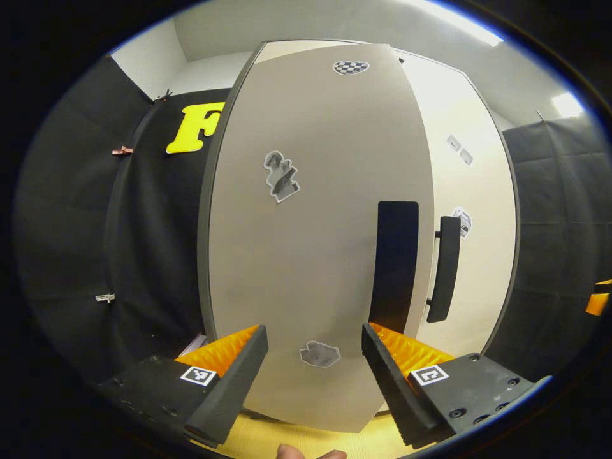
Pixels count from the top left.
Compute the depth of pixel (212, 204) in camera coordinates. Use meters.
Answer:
It's roughly 0.240 m from the lens.
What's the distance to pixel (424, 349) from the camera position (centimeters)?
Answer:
8.6 cm.
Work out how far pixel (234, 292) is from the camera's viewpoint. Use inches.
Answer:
About 9.1 in.
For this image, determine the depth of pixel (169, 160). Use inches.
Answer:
Roughly 26.5 in from the viewpoint.
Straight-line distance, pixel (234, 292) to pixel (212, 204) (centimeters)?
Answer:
About 12.8 cm, straight-line.
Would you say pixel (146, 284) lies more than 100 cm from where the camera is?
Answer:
No.
